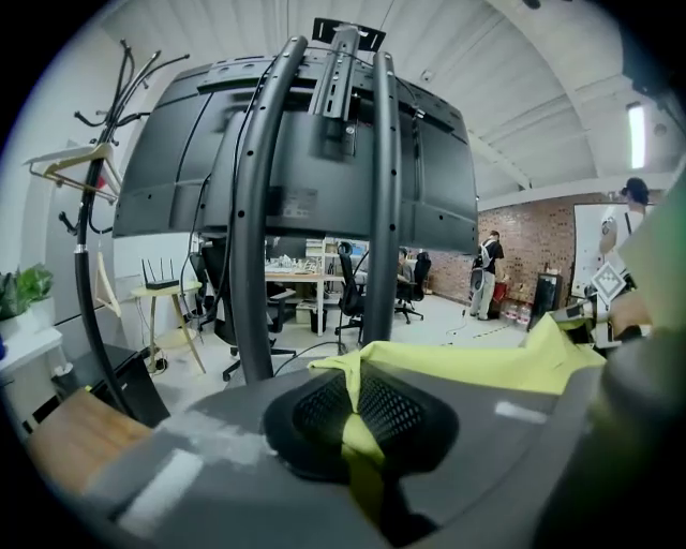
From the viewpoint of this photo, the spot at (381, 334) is 25 centimeters away.
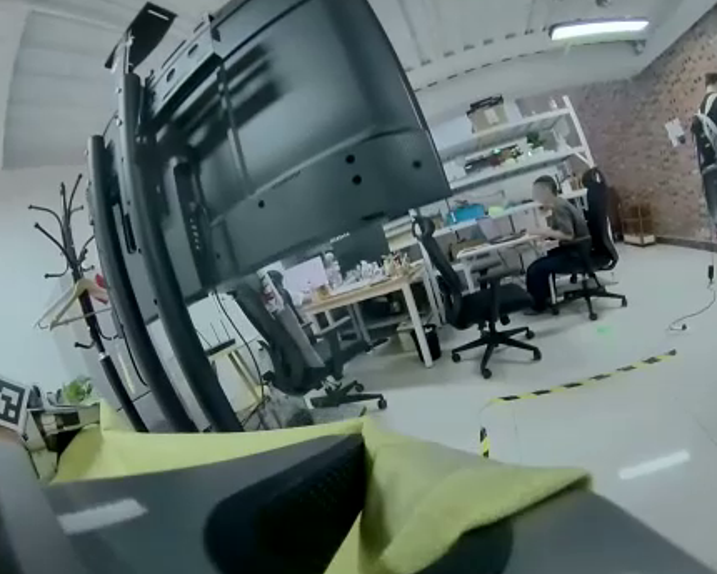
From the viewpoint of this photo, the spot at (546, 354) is 138 centimeters away.
